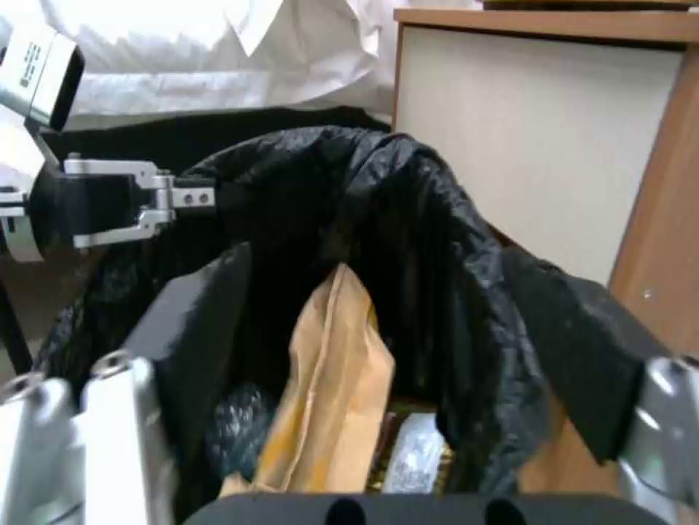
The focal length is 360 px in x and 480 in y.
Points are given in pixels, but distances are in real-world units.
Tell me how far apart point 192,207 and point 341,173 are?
0.371 feet

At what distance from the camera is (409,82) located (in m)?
0.52

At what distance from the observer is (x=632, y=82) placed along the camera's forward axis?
0.815ft

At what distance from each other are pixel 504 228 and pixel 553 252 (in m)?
0.06

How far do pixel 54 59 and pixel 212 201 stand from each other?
111 millimetres

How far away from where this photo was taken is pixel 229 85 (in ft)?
1.64

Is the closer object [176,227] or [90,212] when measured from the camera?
[90,212]

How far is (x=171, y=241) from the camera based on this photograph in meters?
0.28

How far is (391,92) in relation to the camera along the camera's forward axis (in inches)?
23.64

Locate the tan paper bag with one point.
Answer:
[329,393]

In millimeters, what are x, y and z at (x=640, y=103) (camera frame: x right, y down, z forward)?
(203, -84, 246)

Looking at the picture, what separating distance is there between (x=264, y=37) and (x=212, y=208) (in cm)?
28.3

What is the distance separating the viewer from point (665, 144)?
23.9cm

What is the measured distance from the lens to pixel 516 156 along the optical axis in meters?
0.35

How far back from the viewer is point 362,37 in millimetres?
489

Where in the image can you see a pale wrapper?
(411, 456)

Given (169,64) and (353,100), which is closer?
(169,64)

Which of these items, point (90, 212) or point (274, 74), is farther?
point (274, 74)

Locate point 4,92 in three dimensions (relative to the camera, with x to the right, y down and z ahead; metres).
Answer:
(-0.207, -0.077, 0.211)
